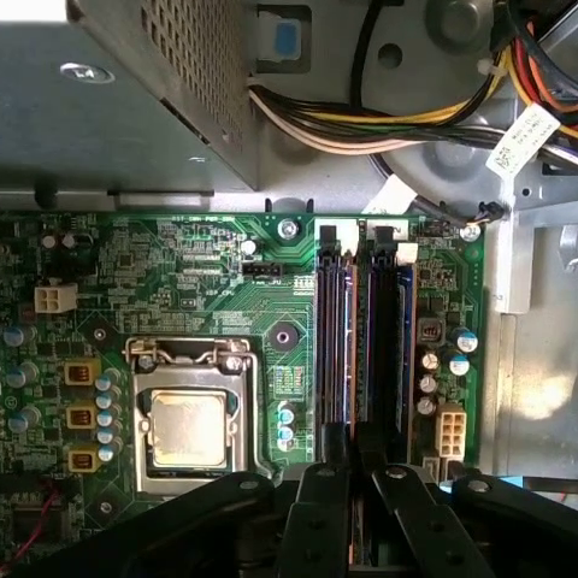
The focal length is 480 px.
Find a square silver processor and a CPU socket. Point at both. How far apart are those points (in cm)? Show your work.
Square silver processor: pixel (188, 418), depth ~ 19.3 cm
CPU socket: pixel (194, 384), depth ~ 19.2 cm
Offset across the image ~ 1.4 cm
Depth offset = 19.3 - 19.2 = 0.1 cm
Distance = sqrt(offset across the image**2 + depth offset**2) = sqrt(1.4**2 + 0.1**2) = 1.4 cm
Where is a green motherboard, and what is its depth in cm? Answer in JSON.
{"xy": [124, 358], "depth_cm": 19.4}
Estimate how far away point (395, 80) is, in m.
0.19
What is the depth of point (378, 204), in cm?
19.1
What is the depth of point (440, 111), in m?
0.18
